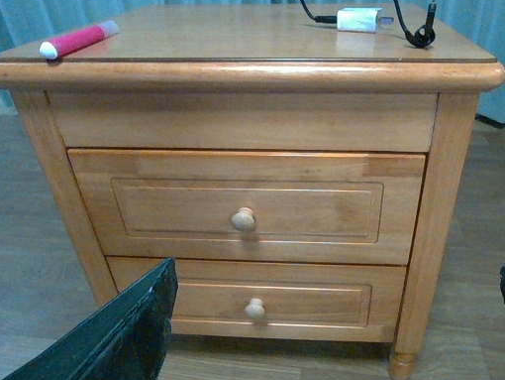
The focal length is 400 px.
Question: Is the gripper's left side, from the camera's view, the side facing the round knob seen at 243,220?
Answer: Yes

Question: If the round knob were moved to the opposite side of the gripper, would it then be to the right of the gripper from the camera's view?
Answer: Yes

Question: If someone looks at this photo as it is, which side, right or left, should they search for the drawer seen at 331,207?
Answer: Right

